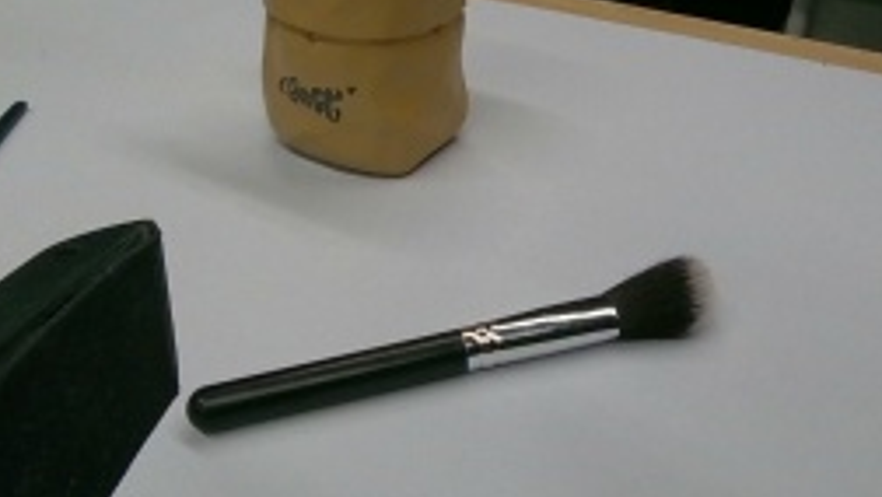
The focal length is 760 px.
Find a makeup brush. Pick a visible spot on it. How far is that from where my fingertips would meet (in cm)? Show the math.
Where the fingertips would meet: pixel (534, 261), depth ~ 11.2 cm
Makeup brush: pixel (435, 355), depth ~ 20.8 cm
Ahead = object depth - fingertip depth = 20.8 - 11.2 = 9.6 cm
Right of the fingertips ~ -1.9 cm
Down from the fingertips ~ 3.1 cm
Distance = sqrt(ahead**2 + right**2 + down**2) = sqrt(9.6**2 + (-1.9)**2 + 3.1**2) = 10.3 cm
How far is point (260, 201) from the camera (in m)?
0.291
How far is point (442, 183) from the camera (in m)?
0.302
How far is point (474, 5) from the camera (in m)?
0.485
